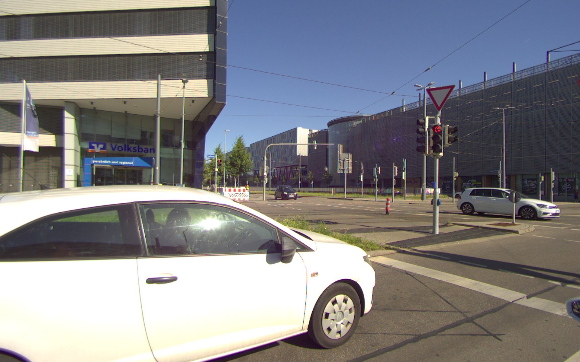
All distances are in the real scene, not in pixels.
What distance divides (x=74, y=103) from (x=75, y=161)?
17.1 feet

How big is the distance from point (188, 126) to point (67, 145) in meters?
11.3

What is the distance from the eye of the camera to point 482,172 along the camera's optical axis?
62079 mm

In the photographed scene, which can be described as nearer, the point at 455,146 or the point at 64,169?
the point at 64,169

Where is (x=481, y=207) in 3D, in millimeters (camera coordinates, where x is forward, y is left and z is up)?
(15295, -9726, -1184)

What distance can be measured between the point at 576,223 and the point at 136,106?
32.6 metres

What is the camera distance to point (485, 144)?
202ft

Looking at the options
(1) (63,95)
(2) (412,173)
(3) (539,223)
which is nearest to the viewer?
(3) (539,223)

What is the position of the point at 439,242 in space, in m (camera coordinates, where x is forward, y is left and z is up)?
(7.43, -3.67, -1.43)

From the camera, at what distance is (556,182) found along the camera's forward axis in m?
51.4

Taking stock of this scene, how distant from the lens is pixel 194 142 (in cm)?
3128

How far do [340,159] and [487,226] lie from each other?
24980 millimetres

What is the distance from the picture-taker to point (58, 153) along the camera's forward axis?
2872 centimetres

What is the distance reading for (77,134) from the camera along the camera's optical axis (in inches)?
1118

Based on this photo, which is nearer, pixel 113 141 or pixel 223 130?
pixel 113 141

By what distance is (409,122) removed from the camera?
78.0 meters

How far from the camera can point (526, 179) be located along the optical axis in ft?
182

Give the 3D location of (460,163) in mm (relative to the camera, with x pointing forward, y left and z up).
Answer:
(65940, -37253, 4205)

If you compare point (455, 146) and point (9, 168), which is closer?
point (9, 168)

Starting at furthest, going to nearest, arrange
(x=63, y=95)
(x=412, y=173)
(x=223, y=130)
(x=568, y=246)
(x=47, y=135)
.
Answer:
(x=412, y=173), (x=223, y=130), (x=47, y=135), (x=63, y=95), (x=568, y=246)

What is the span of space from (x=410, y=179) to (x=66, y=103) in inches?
2876

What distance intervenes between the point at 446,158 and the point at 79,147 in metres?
69.2

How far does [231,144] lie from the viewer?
35.5 meters
